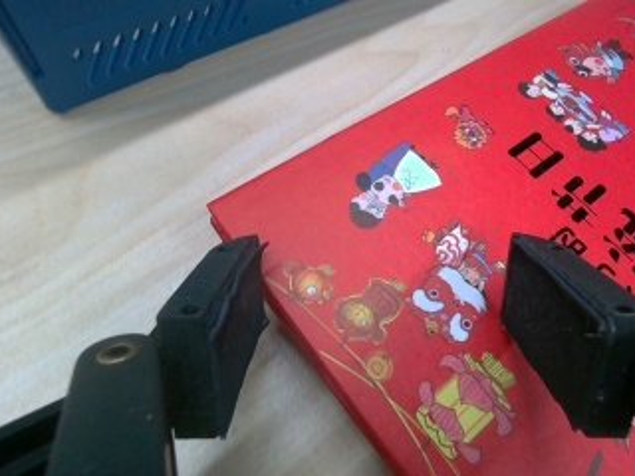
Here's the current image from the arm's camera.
[INFO] nearest pick (the spot at pixel (344, 185), the spot at pixel (606, 413)): the spot at pixel (606, 413)
[INFO] depth reading for the red book at pixel (556, 129): 4.8 inches
[INFO] measured depth of the spot at pixel (139, 209): 5.2 inches
[INFO] the spot at pixel (576, 163) z-depth: 4.5 inches
[INFO] the red book at pixel (556, 129) → the spot at pixel (139, 209) length: 5.0 inches
[INFO] the spot at pixel (82, 102) distance from lens: 5.7 inches
[INFO] depth of the spot at pixel (338, 310): 3.5 inches
[INFO] the spot at pixel (2, 256) range from camera: 4.7 inches
